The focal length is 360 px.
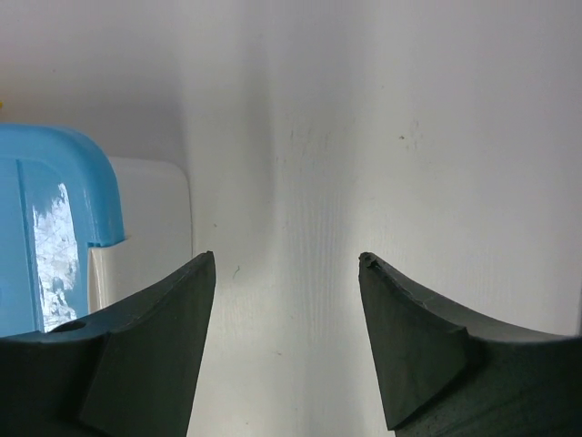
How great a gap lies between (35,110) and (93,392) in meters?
0.48

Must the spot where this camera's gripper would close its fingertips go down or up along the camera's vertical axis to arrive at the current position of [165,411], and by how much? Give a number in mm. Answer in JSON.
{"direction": "down", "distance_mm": 32}

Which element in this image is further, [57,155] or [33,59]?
[33,59]

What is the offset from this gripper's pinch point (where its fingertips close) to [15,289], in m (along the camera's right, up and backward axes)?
(-0.195, -0.033, -0.101)

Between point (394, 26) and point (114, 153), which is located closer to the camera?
point (394, 26)

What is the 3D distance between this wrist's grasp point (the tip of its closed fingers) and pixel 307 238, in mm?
247

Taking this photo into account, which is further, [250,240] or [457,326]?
[250,240]

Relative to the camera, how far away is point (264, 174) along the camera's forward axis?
0.39m

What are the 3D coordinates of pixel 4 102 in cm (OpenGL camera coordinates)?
(-35.0, 14.3, -42.8)

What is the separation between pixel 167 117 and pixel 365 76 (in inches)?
8.65

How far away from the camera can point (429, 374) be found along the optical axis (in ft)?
0.26

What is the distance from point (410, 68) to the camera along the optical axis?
13.85 inches

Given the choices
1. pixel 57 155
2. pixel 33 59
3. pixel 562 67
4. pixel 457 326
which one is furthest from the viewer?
pixel 33 59

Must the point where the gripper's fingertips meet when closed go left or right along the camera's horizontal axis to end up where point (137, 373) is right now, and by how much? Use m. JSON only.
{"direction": "left", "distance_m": 0.030}

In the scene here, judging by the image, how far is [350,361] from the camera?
0.41 metres

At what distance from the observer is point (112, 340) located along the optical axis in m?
0.07

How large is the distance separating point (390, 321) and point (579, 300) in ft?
1.22

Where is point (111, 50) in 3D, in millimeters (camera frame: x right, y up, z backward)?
(-202, 191, -396)

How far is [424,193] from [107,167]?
293mm

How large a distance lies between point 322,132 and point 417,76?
10.9cm

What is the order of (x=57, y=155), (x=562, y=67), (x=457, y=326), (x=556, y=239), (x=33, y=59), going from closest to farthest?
1. (x=457, y=326)
2. (x=57, y=155)
3. (x=562, y=67)
4. (x=556, y=239)
5. (x=33, y=59)

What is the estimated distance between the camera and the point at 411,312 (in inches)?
3.45

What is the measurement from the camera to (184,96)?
392mm

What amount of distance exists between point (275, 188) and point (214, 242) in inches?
3.80

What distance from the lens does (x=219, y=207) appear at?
40.6cm

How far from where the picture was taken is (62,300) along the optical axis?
244 mm

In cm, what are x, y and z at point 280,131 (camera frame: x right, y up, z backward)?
(-1.1, 9.5, -38.2)
